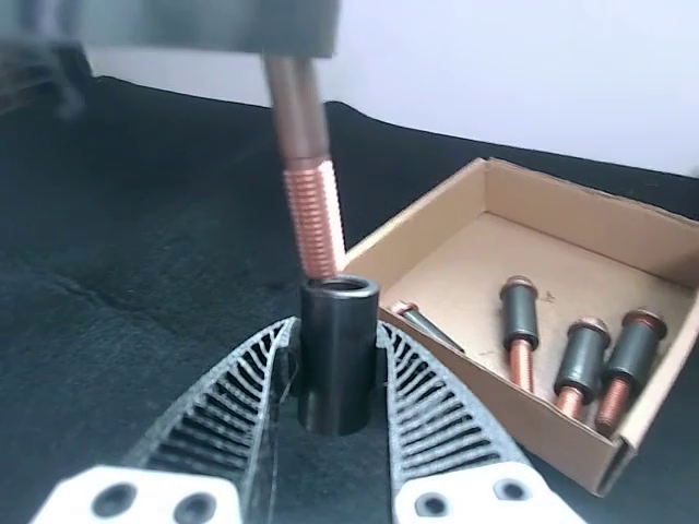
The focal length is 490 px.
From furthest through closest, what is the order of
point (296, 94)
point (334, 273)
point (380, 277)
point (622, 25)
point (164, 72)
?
1. point (164, 72)
2. point (622, 25)
3. point (380, 277)
4. point (334, 273)
5. point (296, 94)

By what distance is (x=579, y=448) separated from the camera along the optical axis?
0.20 m

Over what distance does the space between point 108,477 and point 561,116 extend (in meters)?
0.42

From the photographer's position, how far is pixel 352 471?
0.22 meters

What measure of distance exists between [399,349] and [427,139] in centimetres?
37.7

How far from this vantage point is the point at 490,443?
0.287ft

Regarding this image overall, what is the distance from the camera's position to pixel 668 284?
290 millimetres

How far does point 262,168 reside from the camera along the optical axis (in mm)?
444

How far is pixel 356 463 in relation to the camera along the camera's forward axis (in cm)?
22.7

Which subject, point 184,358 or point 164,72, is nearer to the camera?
point 184,358

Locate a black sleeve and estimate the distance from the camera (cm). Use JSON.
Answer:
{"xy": [336, 354], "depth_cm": 11.9}

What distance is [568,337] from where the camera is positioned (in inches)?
9.98

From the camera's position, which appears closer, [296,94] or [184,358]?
[296,94]

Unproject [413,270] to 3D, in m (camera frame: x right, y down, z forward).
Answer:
(0.044, 0.010, 0.319)

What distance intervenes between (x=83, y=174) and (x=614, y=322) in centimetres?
44.2

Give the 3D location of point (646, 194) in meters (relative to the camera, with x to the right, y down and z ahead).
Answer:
(0.224, -0.044, 0.371)

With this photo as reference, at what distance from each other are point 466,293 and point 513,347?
0.175ft

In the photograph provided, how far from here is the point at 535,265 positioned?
0.31 meters
